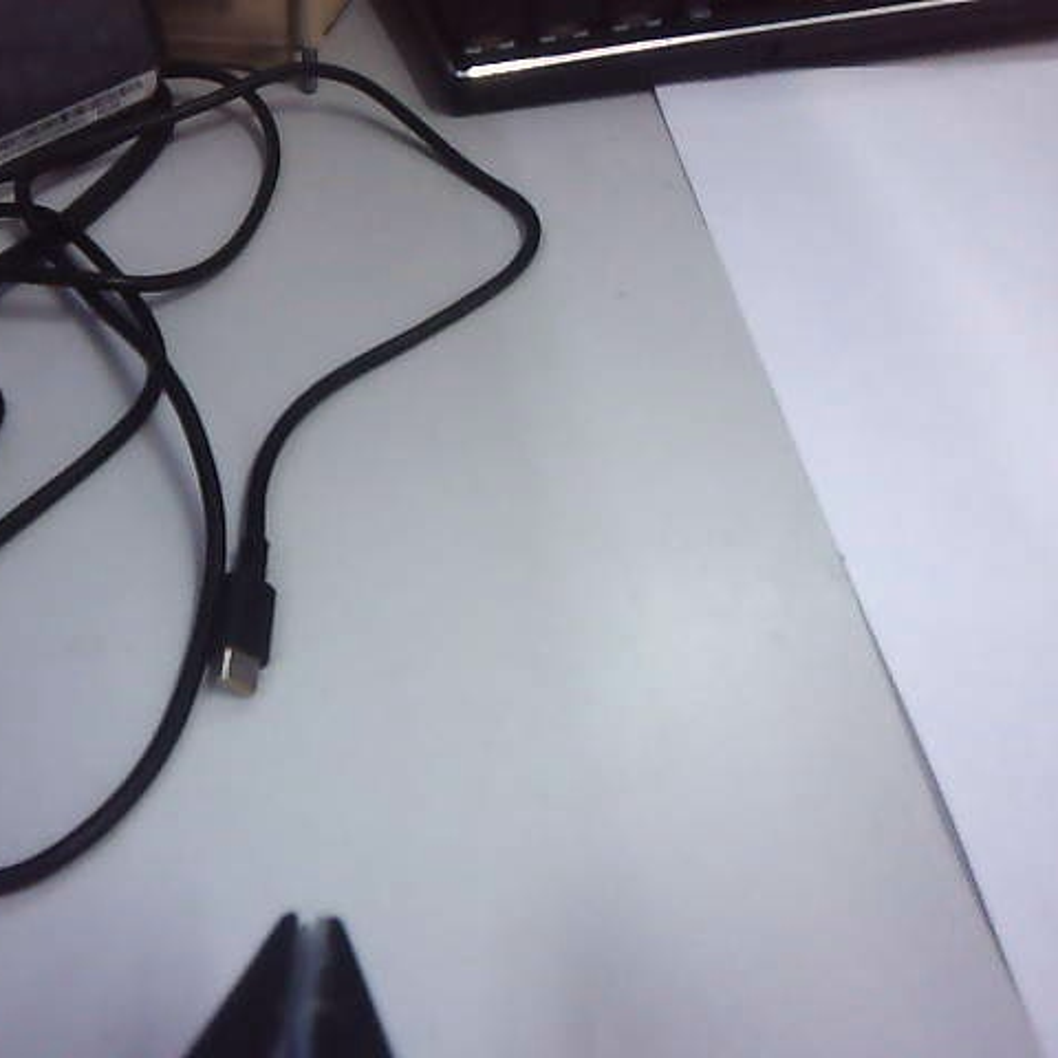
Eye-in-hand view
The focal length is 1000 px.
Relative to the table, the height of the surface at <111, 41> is 27 mm.
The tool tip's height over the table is 64 mm.
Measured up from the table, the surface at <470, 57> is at 17 mm.
